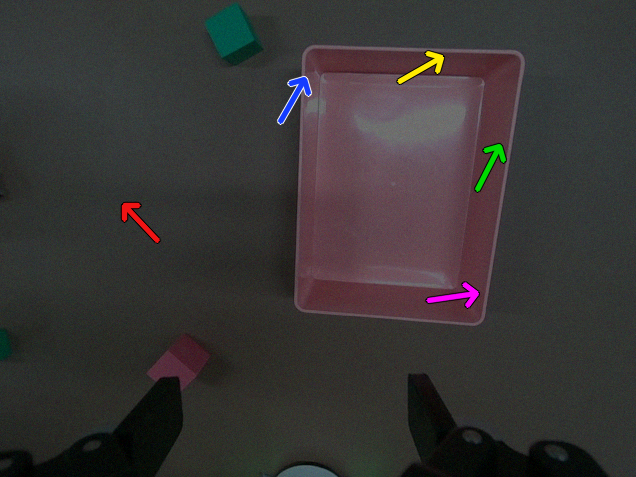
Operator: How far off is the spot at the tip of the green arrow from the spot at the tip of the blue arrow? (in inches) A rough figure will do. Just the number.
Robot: 10
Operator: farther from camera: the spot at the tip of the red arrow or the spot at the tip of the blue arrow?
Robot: spot at the tip of the red arrow
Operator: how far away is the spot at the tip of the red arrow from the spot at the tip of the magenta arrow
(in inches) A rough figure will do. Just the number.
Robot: 21
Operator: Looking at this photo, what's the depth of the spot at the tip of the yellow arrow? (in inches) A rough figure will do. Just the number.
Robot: 17
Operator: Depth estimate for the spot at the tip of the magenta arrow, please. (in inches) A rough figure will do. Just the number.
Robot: 20
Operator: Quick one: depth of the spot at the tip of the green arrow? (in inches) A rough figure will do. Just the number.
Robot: 18
